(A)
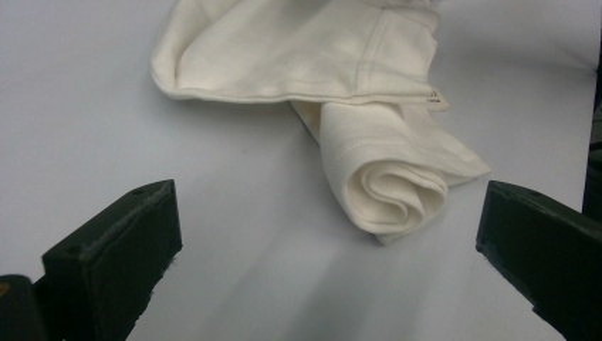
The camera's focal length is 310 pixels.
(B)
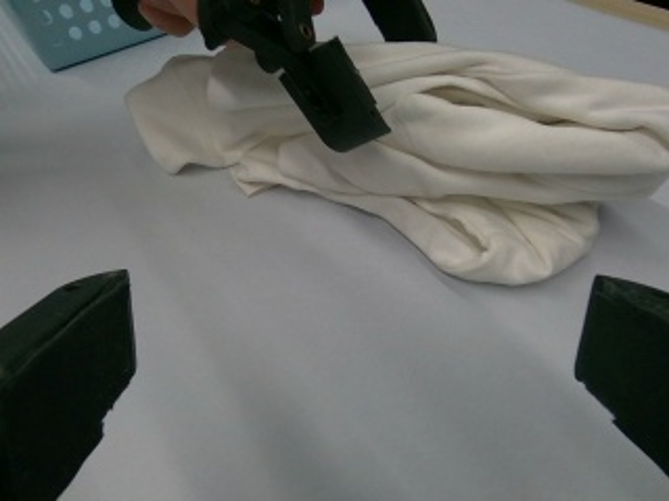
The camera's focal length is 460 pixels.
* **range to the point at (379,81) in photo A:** 162mm.
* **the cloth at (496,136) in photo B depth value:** 175mm.
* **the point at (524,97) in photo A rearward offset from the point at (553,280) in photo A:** 166mm.
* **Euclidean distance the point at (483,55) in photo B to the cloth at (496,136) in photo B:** 33mm.
